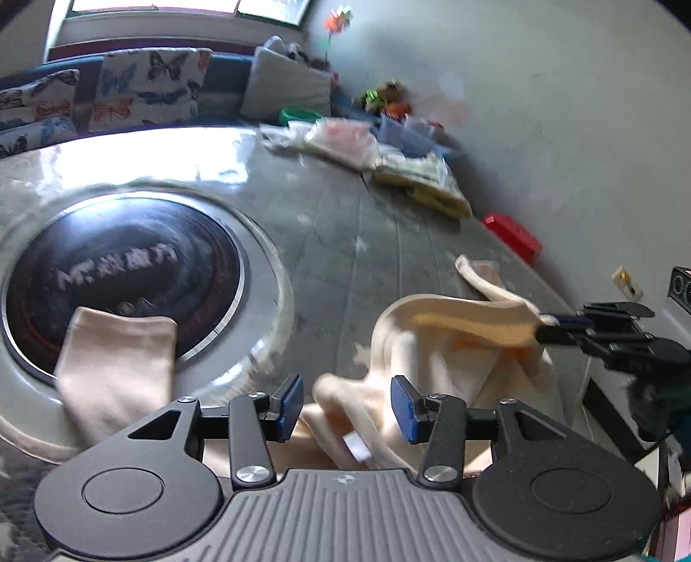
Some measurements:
1. From this vantage point, how far off is the point at (524, 313) in centimeters?
about 23.5 centimeters
2. How distant is the point at (520, 62) from the point at (524, 313) in centimeters?
about 175.7 centimeters
3. Which sits in front relative to the camera, the point at (235, 166) or the point at (520, 62)?
the point at (235, 166)
4. quick q: the point at (558, 196) farther from cam than the point at (334, 269)? True or false?
true
5. distance the point at (187, 115) and the point at (181, 61)
Report lengths in centimeters.
about 32.4 centimeters
6. Work out how far the point at (187, 115) is from the camera's viewpoint. Report lengths in centimeters.
about 133.8 centimeters
7. Report the depth value at the point at (181, 61). Report lengths in centimeters.
about 114.9 centimeters
8. Judging from the image, how far is the point at (334, 269) from the point at (235, 166) in centimeters?
about 23.8 centimeters
